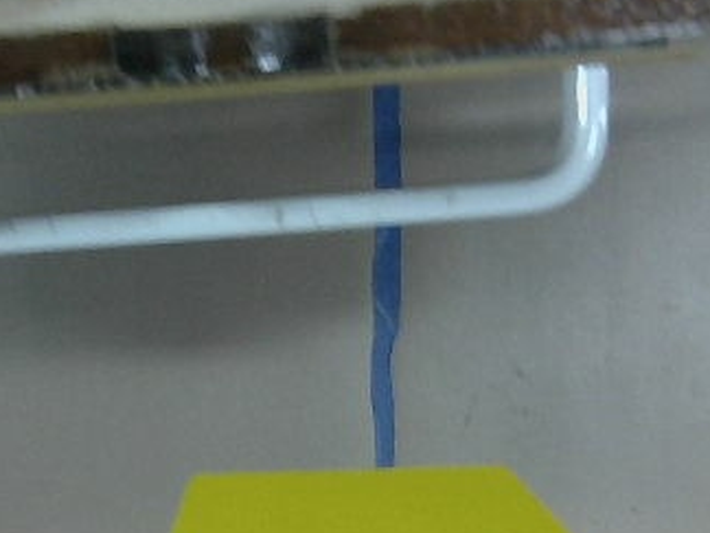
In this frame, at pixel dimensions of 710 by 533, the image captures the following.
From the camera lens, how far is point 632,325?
0.397 m

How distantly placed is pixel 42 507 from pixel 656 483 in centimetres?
24.3

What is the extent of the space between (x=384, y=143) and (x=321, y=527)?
0.890 ft

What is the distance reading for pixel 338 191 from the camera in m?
0.387

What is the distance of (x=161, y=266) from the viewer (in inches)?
15.26

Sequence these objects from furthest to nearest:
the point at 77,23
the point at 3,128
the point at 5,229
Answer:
the point at 3,128
the point at 5,229
the point at 77,23

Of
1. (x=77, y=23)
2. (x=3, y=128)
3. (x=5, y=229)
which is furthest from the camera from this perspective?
(x=3, y=128)

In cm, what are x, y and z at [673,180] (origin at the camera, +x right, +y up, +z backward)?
(11.8, 3.2, -39.2)

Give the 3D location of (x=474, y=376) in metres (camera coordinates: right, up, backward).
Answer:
(0.046, -0.043, -0.397)

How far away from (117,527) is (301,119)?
17.7cm

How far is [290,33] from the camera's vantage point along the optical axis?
8.39 inches

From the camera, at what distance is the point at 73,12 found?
21.5 cm

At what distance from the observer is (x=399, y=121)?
0.386m

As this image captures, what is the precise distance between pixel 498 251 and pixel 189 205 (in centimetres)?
11.9

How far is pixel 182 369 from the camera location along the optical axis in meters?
0.392

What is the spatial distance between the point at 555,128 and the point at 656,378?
4.09 inches

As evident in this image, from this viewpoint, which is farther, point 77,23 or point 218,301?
point 218,301

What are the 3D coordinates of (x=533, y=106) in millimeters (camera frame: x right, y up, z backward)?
(66, 59, -387)

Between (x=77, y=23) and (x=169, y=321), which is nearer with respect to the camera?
(x=77, y=23)

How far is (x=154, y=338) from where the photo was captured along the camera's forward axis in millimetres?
390

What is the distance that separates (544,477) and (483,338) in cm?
6.1

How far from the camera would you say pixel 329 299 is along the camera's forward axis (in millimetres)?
392

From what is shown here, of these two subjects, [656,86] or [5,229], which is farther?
[656,86]
